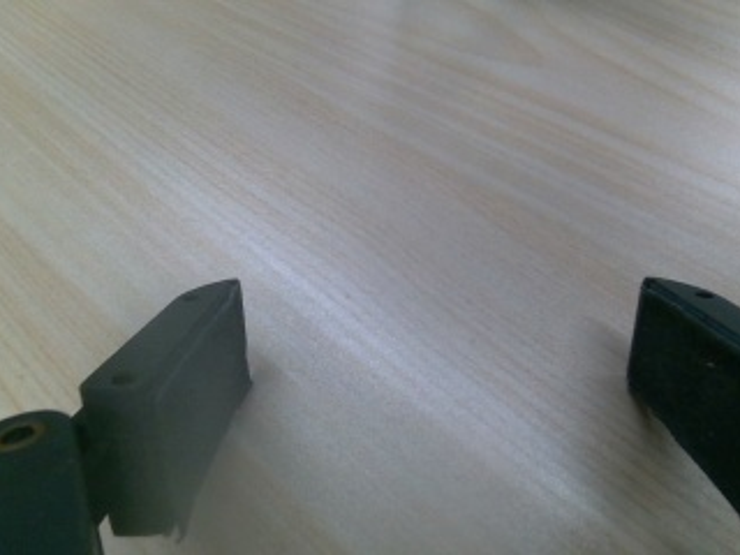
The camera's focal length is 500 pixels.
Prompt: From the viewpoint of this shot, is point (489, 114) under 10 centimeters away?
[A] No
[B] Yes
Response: [A] No

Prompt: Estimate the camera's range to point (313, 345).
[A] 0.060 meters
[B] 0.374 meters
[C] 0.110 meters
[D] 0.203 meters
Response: [C] 0.110 meters

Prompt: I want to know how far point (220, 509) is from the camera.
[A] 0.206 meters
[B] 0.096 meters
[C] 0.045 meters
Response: [B] 0.096 meters

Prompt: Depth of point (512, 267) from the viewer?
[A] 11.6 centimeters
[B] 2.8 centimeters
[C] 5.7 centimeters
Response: [A] 11.6 centimeters

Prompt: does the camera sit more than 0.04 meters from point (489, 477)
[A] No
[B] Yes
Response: [B] Yes

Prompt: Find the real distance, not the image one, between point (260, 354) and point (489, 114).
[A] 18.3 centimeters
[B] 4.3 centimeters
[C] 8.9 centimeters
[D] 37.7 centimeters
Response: [C] 8.9 centimeters

